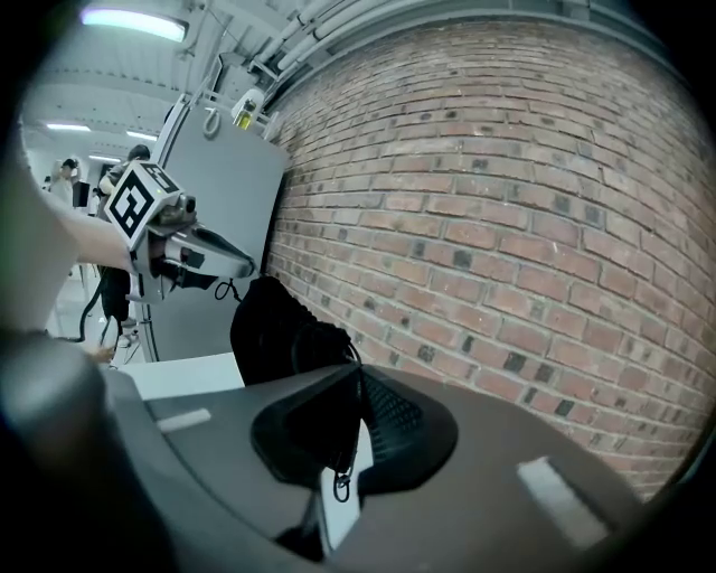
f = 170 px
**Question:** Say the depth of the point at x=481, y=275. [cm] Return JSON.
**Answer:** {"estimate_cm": 31.2}

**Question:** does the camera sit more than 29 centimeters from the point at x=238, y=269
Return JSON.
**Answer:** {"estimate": false}

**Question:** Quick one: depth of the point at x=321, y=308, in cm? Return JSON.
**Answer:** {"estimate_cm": 59.1}

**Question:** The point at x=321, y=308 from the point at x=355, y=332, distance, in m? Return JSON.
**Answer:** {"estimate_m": 0.164}

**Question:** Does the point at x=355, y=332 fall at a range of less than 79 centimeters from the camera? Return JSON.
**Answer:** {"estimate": true}

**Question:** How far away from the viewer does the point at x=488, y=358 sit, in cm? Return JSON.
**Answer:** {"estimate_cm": 29.5}

